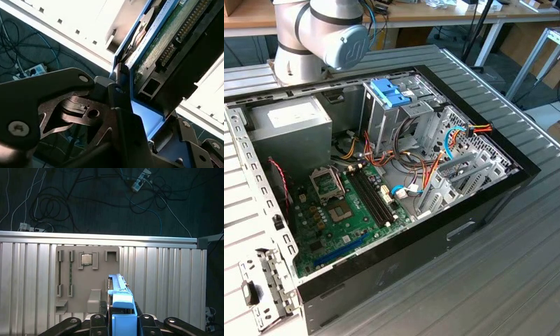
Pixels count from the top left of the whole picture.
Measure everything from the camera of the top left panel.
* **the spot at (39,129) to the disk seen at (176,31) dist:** 9 cm
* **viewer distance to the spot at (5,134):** 7 cm
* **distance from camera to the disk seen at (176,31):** 12 cm
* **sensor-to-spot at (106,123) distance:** 10 cm
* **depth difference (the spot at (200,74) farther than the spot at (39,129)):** 5 cm
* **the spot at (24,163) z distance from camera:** 7 cm
